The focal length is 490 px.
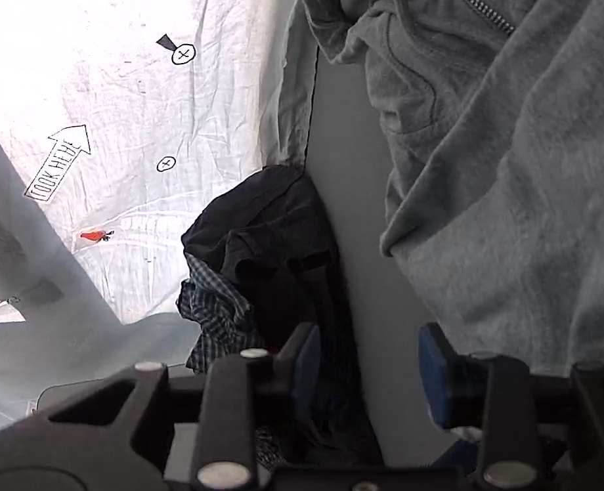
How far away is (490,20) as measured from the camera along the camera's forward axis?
15.5cm

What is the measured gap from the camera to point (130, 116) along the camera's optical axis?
20.24 inches

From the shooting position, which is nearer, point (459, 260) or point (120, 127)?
point (459, 260)

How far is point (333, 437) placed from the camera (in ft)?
1.790

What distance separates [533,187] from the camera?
0.144m

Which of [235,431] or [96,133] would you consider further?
[96,133]

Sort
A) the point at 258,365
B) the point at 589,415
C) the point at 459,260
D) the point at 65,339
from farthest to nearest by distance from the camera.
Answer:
1. the point at 65,339
2. the point at 459,260
3. the point at 258,365
4. the point at 589,415

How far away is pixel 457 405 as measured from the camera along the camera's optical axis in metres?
0.089

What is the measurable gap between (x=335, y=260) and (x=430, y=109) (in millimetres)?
321

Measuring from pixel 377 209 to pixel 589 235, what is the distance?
0.248m

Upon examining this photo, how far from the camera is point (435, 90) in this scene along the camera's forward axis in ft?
0.669

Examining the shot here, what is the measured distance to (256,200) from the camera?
1.965 feet

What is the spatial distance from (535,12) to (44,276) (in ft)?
2.674

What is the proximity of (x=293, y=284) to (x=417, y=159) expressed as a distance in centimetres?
30.8

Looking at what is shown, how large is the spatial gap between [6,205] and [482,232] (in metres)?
0.610

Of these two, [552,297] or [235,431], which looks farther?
[552,297]

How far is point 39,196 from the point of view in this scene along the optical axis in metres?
0.577

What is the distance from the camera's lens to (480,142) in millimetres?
176

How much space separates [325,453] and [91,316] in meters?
0.503

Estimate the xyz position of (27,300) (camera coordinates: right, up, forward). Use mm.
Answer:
(-509, -107, 798)

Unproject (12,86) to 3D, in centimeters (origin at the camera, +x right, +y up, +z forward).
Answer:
(-30.1, 15.2, 41.7)

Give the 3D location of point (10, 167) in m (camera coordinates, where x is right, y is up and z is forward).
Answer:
(-0.357, 0.086, 0.513)

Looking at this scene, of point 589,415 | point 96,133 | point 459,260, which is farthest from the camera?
point 96,133
